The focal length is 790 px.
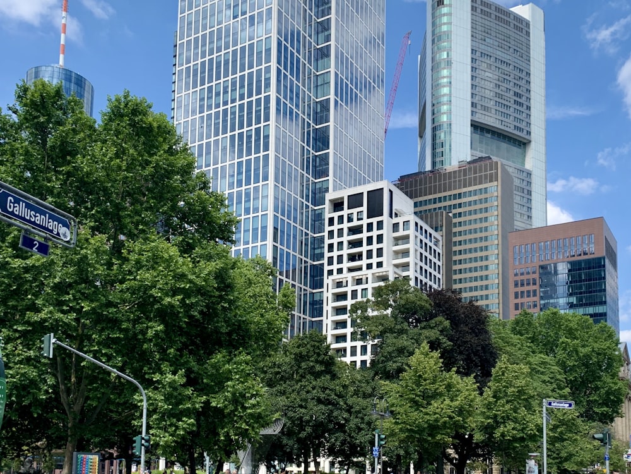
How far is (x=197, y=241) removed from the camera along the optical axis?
40969mm

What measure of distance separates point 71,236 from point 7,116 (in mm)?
30617

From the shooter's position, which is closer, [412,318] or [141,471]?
[141,471]

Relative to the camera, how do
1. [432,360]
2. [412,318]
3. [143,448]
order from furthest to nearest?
[412,318], [432,360], [143,448]

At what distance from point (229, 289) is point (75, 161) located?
9726 mm

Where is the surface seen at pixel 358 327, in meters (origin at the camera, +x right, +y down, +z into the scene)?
(4.12, 8.57, 75.31)

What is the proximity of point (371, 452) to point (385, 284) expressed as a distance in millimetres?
19654

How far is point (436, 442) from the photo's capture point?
58.0 metres

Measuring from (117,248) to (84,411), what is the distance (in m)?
8.21

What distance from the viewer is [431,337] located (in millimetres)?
68688

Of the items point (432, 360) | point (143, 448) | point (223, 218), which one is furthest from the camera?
point (432, 360)

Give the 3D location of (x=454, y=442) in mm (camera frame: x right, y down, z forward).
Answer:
(11471, 16881, 65125)

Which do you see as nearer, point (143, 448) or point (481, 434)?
point (143, 448)

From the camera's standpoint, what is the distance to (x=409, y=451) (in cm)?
6025

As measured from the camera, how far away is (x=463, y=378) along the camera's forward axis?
66.4 m

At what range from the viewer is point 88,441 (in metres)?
39.8

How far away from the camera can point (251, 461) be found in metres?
66.9

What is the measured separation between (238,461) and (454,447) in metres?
19.0

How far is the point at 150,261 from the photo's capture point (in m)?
36.0

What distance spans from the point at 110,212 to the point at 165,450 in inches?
462

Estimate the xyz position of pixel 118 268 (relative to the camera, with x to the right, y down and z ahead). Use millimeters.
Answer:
(-9049, 1462, 36250)

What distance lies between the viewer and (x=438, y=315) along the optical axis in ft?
242

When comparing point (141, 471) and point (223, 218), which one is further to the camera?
point (223, 218)
